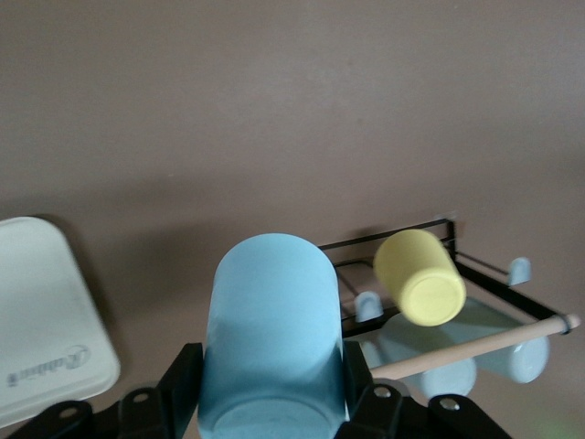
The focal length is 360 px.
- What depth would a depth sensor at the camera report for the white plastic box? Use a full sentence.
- The camera's distance to the white plastic box comes out to 0.400 m.
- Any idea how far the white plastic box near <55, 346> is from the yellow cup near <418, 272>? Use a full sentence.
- A straight line from the white plastic box near <55, 346> to the yellow cup near <418, 272> would be 0.404 m long.
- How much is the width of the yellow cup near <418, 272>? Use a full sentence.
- The width of the yellow cup near <418, 272> is 0.070 m.
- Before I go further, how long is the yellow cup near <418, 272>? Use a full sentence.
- Taking its longest dimension, the yellow cup near <418, 272> measures about 0.103 m.
